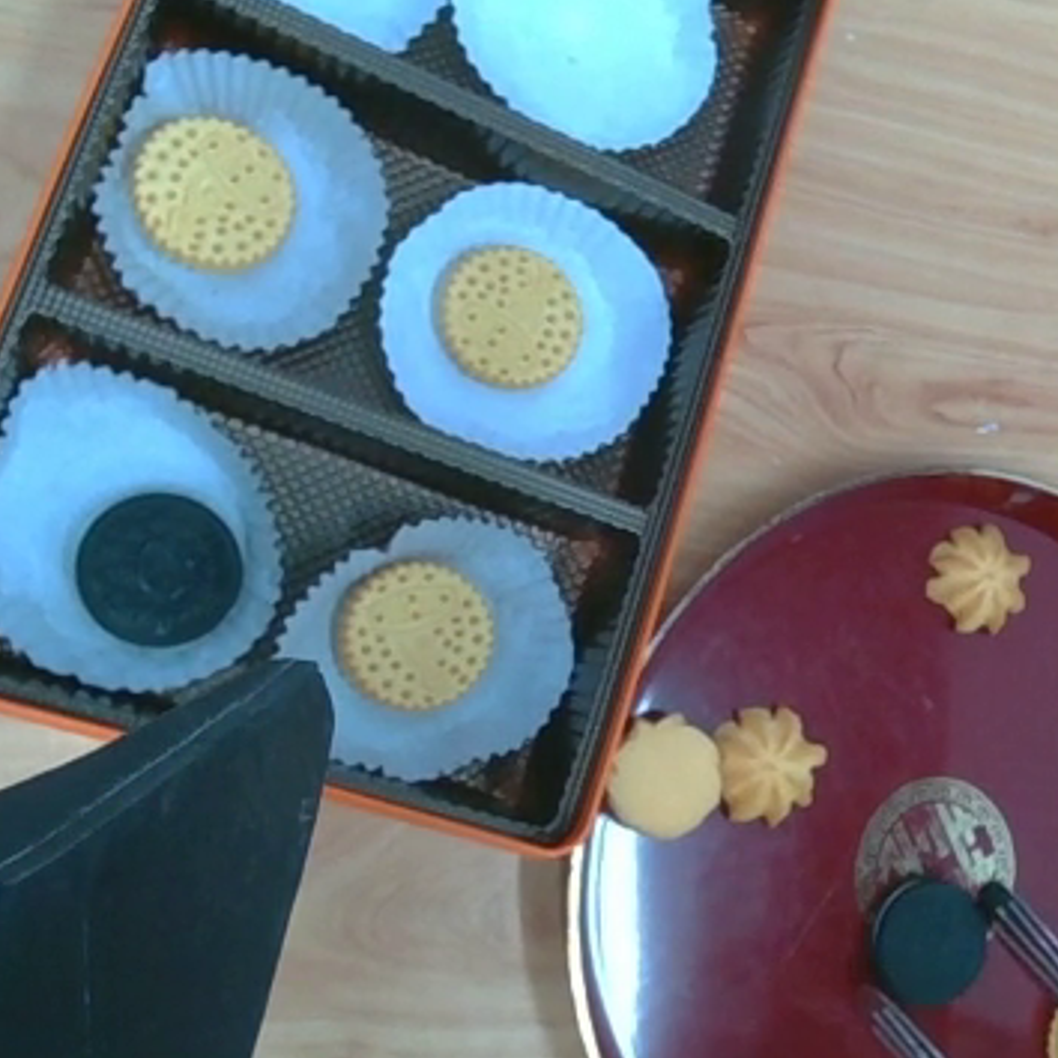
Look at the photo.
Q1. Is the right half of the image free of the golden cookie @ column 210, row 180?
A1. yes

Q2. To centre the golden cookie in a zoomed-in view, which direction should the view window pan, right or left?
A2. left

